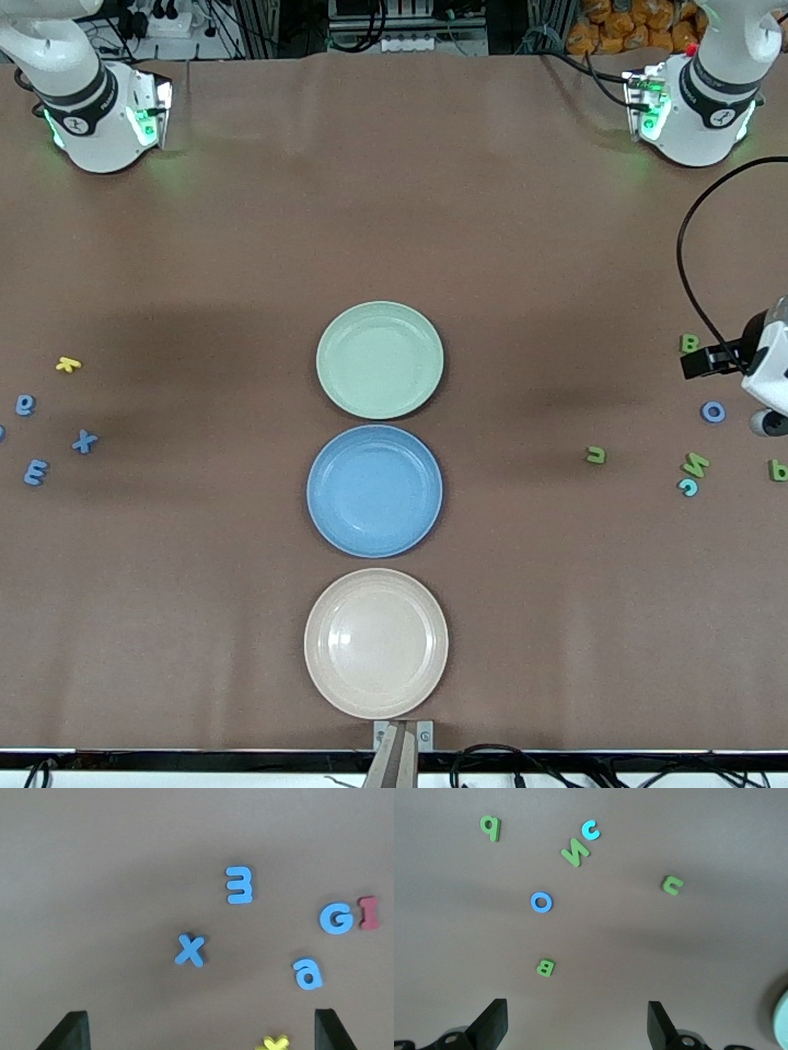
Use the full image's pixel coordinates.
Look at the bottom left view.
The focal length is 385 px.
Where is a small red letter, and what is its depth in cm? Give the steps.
Pixel: (368, 912)
Edges: (367, 895), (370, 929)
Size in pixels = sqrt((370 - 367)^2 + (929 - 895)^2) = 34 px
Real size: about 3.5 cm
Depth = focal length * real size / size in pixels = 385 * 3.5 / 34 = 39.6 cm
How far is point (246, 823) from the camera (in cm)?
38.2
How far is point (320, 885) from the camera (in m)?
0.39
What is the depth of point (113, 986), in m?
0.42
